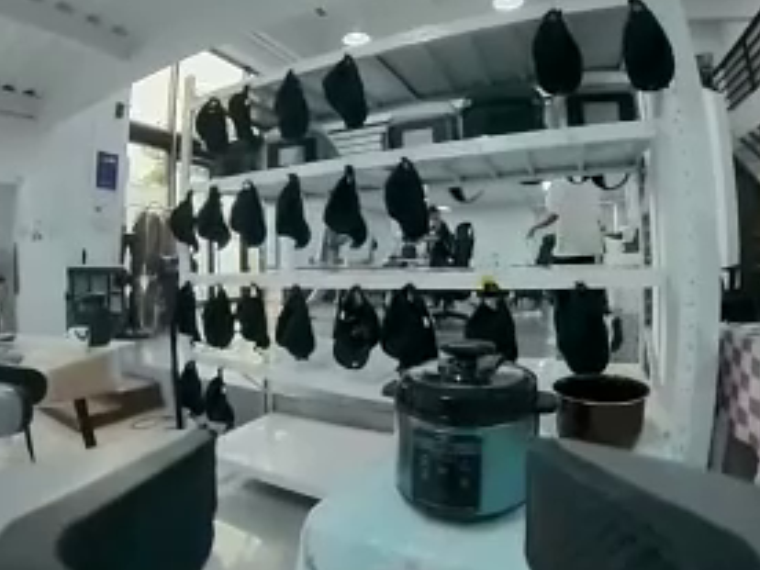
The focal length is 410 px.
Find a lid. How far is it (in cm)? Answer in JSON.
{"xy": [466, 386], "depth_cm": 62.5}
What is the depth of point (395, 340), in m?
1.306
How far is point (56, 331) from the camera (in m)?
3.602
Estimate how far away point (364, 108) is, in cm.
143.0
